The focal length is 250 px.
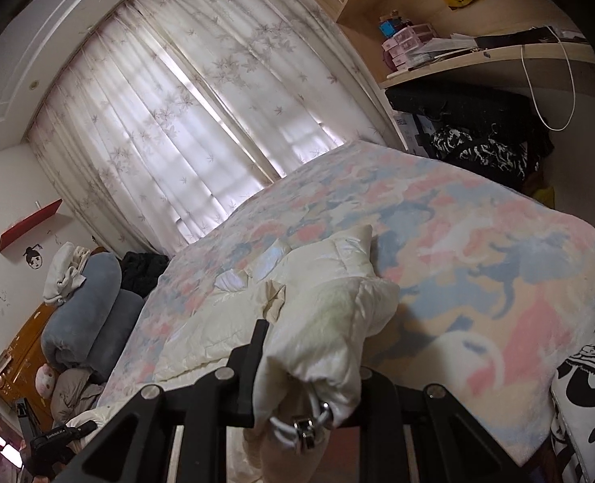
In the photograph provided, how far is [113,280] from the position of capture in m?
1.033

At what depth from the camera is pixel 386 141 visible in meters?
1.280

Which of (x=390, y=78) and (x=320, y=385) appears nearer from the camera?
(x=320, y=385)

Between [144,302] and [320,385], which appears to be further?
[144,302]

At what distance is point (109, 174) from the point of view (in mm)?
1374

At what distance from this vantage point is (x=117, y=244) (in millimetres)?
1623

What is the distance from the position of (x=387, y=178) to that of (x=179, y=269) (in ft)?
3.716

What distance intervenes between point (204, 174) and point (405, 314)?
1558mm

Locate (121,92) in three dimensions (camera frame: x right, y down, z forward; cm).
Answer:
(-121.0, -108.9, 117.0)

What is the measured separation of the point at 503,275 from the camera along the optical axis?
0.234 meters

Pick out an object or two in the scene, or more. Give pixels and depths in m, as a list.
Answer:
- drawstring toggle (303, 428): 0.062 m
- bed (413, 243): 0.417 m

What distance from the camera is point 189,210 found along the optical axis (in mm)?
1649

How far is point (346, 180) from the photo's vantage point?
87.0 cm

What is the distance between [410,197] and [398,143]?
987 millimetres

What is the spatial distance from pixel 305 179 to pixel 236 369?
117.2 centimetres

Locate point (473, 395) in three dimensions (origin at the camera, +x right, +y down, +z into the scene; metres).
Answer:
(0.169, 0.140, 0.154)

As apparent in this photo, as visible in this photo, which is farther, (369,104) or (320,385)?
(369,104)

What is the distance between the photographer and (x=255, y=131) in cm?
143.5
